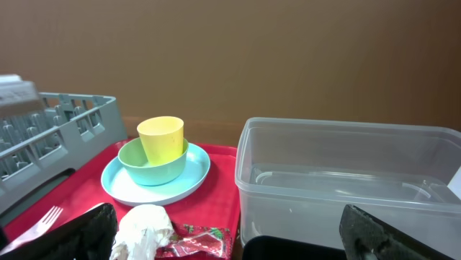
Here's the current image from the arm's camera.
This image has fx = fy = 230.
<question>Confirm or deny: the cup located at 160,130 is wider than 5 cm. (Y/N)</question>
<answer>Y</answer>
